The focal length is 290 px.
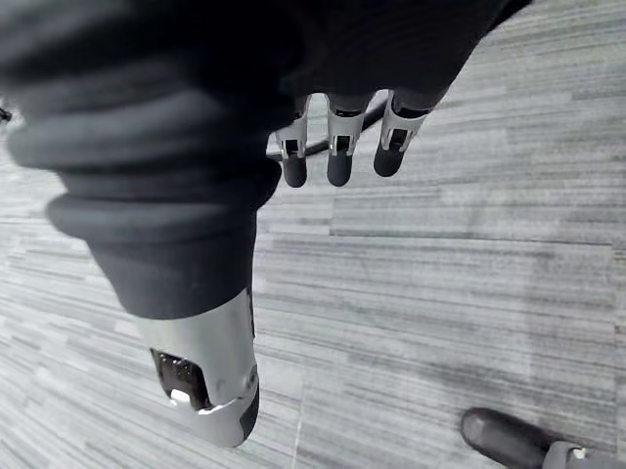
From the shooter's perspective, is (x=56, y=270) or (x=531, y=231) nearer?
(x=531, y=231)

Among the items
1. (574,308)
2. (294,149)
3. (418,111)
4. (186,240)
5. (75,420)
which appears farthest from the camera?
(75,420)

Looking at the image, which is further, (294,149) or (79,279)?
(79,279)

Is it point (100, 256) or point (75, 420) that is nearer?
point (100, 256)

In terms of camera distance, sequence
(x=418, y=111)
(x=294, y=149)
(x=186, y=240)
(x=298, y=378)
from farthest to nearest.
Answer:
(x=298, y=378) → (x=294, y=149) → (x=418, y=111) → (x=186, y=240)

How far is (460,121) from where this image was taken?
0.581 metres

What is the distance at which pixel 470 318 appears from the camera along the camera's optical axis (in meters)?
0.490

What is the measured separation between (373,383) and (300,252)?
0.969ft

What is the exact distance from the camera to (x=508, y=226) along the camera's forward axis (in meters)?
0.501

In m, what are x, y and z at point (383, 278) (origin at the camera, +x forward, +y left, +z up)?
(0.562, -0.149, -0.063)

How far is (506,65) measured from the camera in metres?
0.576

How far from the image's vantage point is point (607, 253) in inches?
17.31

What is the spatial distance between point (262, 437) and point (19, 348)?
1014mm

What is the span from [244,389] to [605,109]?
717 millimetres

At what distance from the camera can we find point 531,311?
1.510 ft

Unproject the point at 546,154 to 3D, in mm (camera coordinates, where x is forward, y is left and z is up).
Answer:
(506, -415, 157)

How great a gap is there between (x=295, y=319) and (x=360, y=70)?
1.926ft

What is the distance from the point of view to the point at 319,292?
0.611 m

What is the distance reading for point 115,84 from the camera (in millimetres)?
42

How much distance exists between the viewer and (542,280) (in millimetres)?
464

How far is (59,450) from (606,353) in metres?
1.264

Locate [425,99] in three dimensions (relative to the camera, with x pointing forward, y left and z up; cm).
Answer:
(8.7, -3.5, 4.3)

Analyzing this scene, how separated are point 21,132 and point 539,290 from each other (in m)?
0.593
